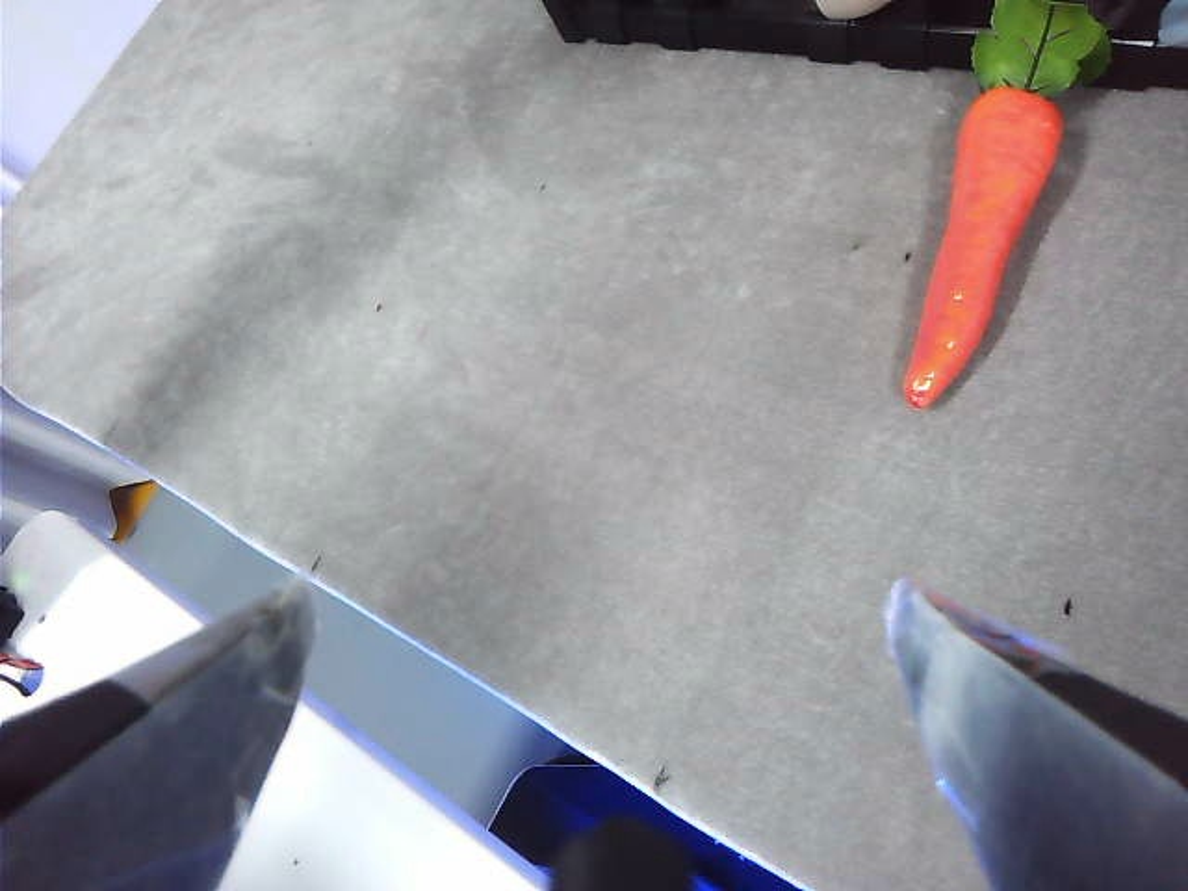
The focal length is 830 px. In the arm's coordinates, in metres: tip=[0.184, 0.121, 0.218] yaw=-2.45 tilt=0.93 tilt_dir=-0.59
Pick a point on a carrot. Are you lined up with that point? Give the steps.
Carrot: at (1042, 47)
Going straight down, the gripper lands at: (810, 778)
Error right in the picture ≈ 0.133 m
Error up in the picture ≈ 0.266 m
Picture right, in the arm's axes = (cos(yaw), sin(yaw)) = (cos(-2.45), sin(-2.45)) = (-0.770, -0.638)
Picture up, in the arm's axes = (-sin(yaw), cos(yaw)) = (0.638, -0.770)
Move = error right × picture right + error up × picture up = 0.133 × (-0.770, -0.638) + 0.266 × (0.638, -0.770) = (0.067, -0.290) m
Target = tip + move = (0.184, 0.121) + (0.067, -0.290) = (0.251, -0.169) m
Length of the move = √(0.067² + (-0.290)²) = 0.298 m
Lined up (within 0.02 m)? 0.298 ≥ 0.02, so no
